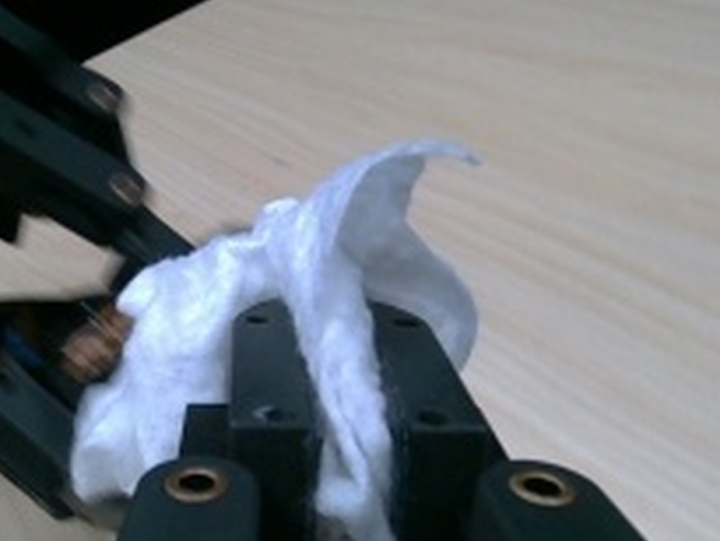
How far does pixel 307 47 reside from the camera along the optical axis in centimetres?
48.3

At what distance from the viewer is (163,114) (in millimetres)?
443

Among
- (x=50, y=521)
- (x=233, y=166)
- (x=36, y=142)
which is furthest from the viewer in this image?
(x=233, y=166)

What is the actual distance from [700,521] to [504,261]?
12.0 cm

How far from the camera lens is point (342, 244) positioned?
0.107 metres

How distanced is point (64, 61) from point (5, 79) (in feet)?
0.048

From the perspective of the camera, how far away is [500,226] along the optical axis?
1.060 feet

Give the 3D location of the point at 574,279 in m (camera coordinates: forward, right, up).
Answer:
(0.294, 0.077, -0.004)

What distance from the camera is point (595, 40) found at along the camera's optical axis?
1.429ft

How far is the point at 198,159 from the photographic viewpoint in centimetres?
39.7

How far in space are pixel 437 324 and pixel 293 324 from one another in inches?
1.54

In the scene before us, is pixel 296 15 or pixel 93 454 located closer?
pixel 93 454

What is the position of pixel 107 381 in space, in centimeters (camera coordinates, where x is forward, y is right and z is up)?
(12.4, -4.3, -1.9)

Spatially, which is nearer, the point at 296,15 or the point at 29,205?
the point at 29,205

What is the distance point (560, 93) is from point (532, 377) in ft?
0.620

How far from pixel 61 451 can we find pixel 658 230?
0.817 ft

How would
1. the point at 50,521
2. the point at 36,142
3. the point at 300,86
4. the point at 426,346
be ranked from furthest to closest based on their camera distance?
the point at 300,86 > the point at 50,521 > the point at 36,142 > the point at 426,346

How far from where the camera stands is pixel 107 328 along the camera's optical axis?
123mm

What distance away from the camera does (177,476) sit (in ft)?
0.219

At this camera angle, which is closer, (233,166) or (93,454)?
(93,454)

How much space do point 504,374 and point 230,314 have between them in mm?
176

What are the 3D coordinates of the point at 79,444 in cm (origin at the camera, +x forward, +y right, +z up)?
(11.3, -4.4, -2.7)

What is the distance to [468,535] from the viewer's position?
73mm
